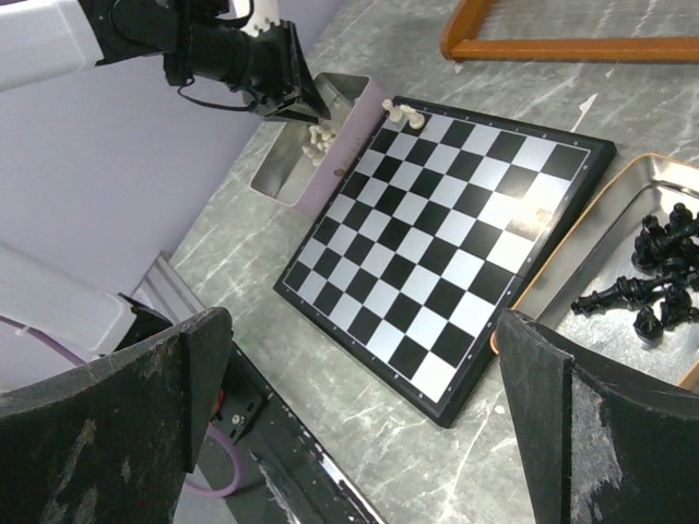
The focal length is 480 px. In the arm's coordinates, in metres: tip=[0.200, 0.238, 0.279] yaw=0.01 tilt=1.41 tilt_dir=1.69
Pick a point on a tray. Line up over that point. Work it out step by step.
Tray: pixel (660, 182)
Going straight down, the gripper lands at: (571, 436)
Error right in the picture ≈ 0.106 m
Error up in the picture ≈ 0.182 m
Picture right, in the arm's axes = (cos(yaw), sin(yaw)) = (cos(0.01), sin(0.01)) = (1.000, 0.010)
Picture up, in the arm's axes = (-sin(yaw), cos(yaw)) = (-0.010, 1.000)
Move = error right × picture right + error up × picture up = 0.106 × (1.000, 0.010) + 0.182 × (-0.010, 1.000) = (0.104, 0.183) m
Goal = tip + move = (0.200, 0.238) + (0.104, 0.183) = (0.304, 0.421) m
Distance to move = √(0.104² + 0.183²) = 0.210 m
Already lined up (within 0.02 m)? 0.210 ≥ 0.02, so no
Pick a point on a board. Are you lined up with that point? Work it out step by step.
Board: pixel (460, 197)
Going straight down, the gripper lands at: (571, 436)
Error right in the picture ≈ -0.061 m
Error up in the picture ≈ 0.228 m
Picture right, in the arm's axes = (cos(yaw), sin(yaw)) = (cos(0.01), sin(0.01)) = (1.000, 0.010)
Picture up, in the arm's axes = (-sin(yaw), cos(yaw)) = (-0.010, 1.000)
Move = error right × picture right + error up × picture up = -0.061 × (1.000, 0.010) + 0.228 × (-0.010, 1.000) = (-0.063, 0.227) m
Goal = tip + move = (0.200, 0.238) + (-0.063, 0.227) = (0.137, 0.465) m
Distance to move = √((-0.063)² + 0.227²) = 0.236 m
Lined up (within 0.02 m)? 0.236 ≥ 0.02, so no
